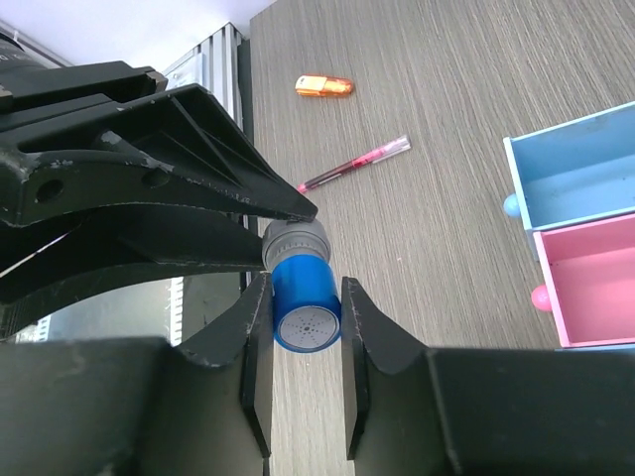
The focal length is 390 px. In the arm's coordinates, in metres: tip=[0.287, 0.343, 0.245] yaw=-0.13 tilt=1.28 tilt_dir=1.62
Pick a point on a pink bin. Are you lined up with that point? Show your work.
Pink bin: pixel (587, 260)
Where the gripper would land if lowered vertically: (311, 284)
Gap right in the image ~ 0.112 m
Gap up in the image ~ 0.052 m
Image right, in the arm's axes = (cos(yaw), sin(yaw)) = (cos(-0.13), sin(-0.13)) = (0.992, -0.130)
Image up, in the arm's axes = (-sin(yaw), cos(yaw)) = (0.130, 0.992)
Move = gap right * image right + gap up * image up = 0.112 * (0.992, -0.130) + 0.052 * (0.130, 0.992) = (0.118, 0.037) m
New position = tip + move = (0.287, 0.343) + (0.118, 0.037) = (0.405, 0.380) m
Length of the move = sqrt(0.118**2 + 0.037**2) = 0.124 m
Lined up (within 0.02 m)? 0.124 >= 0.02, so no
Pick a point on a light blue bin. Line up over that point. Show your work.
Light blue bin: pixel (571, 169)
Where the gripper would land if lowered vertically: (311, 284)
Gap right in the image ~ 0.116 m
Gap up in the image ~ 0.127 m
Image right, in the arm's axes = (cos(yaw), sin(yaw)) = (cos(-0.13), sin(-0.13)) = (0.992, -0.130)
Image up, in the arm's axes = (-sin(yaw), cos(yaw)) = (0.130, 0.992)
Move = gap right * image right + gap up * image up = 0.116 * (0.992, -0.130) + 0.127 * (0.130, 0.992) = (0.132, 0.111) m
New position = tip + move = (0.287, 0.343) + (0.132, 0.111) = (0.419, 0.454) m
Length of the move = sqrt(0.132**2 + 0.111**2) = 0.172 m
Lined up before the move (within 0.02 m)? 0.172 >= 0.02, so no
